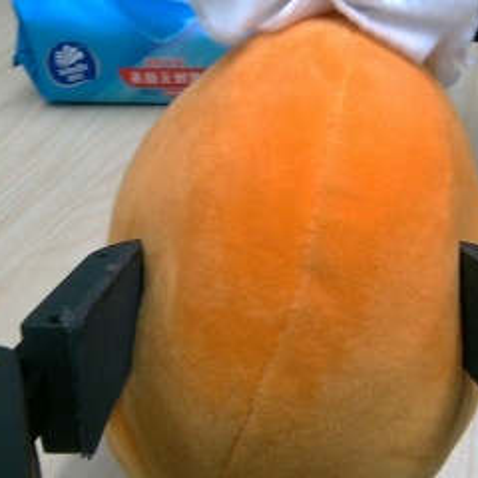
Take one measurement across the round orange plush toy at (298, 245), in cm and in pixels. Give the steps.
Actual size ≈ 6.2 cm
Opposite edges: (144, 244), (456, 248)
Apparent size = √((456 - 144)² + (248 - 244)²) = 312 px
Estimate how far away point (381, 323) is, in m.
0.074
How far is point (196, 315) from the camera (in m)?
0.076
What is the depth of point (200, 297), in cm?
7.6
